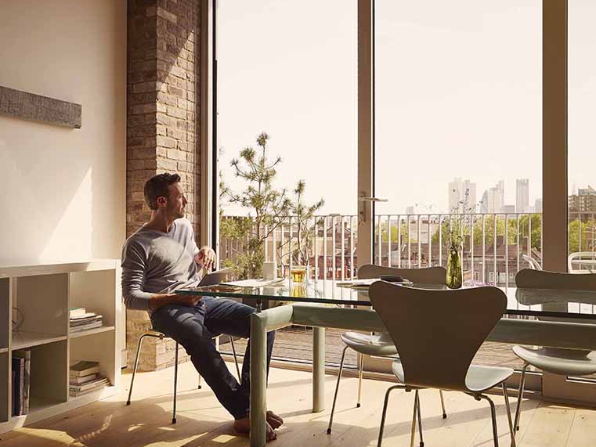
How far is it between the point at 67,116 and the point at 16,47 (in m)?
0.49

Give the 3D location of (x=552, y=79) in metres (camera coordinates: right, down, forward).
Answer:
(1.45, -0.82, 3.55)

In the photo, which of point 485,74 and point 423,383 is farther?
point 485,74

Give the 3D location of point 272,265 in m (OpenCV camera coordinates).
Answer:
(-0.12, 0.21, 3.17)

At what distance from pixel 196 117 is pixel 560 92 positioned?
8.31 feet

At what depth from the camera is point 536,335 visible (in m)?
2.52

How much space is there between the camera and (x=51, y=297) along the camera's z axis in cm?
343

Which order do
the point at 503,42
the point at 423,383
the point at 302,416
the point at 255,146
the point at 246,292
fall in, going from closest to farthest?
1. the point at 423,383
2. the point at 246,292
3. the point at 302,416
4. the point at 503,42
5. the point at 255,146

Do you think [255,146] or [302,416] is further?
[255,146]

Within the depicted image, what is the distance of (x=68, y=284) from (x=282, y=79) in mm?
2715

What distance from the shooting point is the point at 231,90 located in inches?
191

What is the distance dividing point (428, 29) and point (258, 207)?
186cm

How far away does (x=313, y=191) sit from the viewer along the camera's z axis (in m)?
5.27

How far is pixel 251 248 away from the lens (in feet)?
17.1

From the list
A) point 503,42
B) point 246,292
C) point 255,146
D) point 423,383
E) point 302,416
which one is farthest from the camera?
point 255,146

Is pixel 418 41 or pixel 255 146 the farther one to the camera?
pixel 255 146

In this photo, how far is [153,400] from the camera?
3605mm

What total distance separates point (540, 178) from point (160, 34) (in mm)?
2674

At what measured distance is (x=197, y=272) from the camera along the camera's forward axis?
3774mm

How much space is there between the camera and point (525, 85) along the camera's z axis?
3798 mm

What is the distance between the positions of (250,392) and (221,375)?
0.21 meters

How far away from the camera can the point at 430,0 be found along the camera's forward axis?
4.09 meters

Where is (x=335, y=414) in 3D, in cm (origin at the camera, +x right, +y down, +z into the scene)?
(20, 101, 333)
